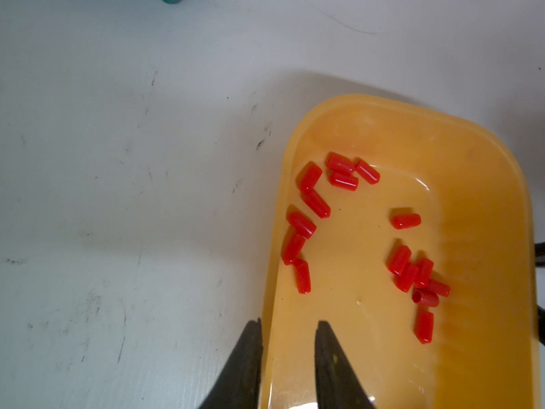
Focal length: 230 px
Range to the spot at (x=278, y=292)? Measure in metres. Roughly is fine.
about 0.18 metres
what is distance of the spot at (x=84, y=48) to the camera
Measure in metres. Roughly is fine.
about 0.19 metres
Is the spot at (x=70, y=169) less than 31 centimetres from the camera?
yes
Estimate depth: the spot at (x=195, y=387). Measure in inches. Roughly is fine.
about 7 inches
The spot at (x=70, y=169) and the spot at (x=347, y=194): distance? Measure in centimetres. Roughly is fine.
about 21 centimetres
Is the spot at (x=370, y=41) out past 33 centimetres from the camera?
no
